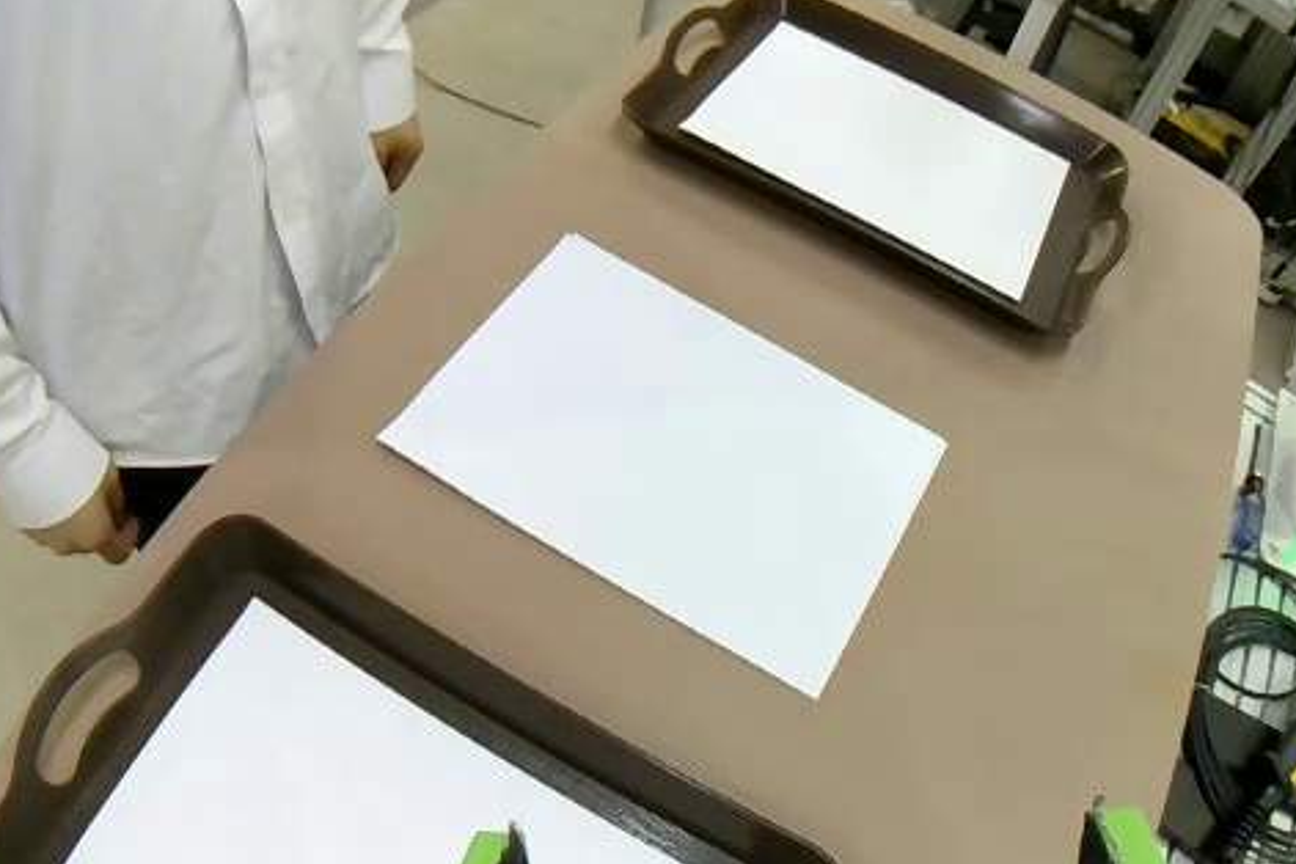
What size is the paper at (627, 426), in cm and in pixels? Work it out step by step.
True span ≈ 29.5 cm
Edges: (472, 338), (881, 570)
Span in pixels = √((881 - 472)² + (570 - 338)²) = 470 px
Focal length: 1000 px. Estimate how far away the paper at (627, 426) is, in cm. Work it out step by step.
Depth = focal length × true span / span in pixels = 1000 × 29.5 / 470 = 62.8 cm
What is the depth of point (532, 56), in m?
2.146
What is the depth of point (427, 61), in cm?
206.9
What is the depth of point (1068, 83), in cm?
249.6
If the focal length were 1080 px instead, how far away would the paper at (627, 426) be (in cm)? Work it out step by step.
Depth = focal length × true span / span in pixels = 1080 × 29.5 / 470 = 67.8 cm
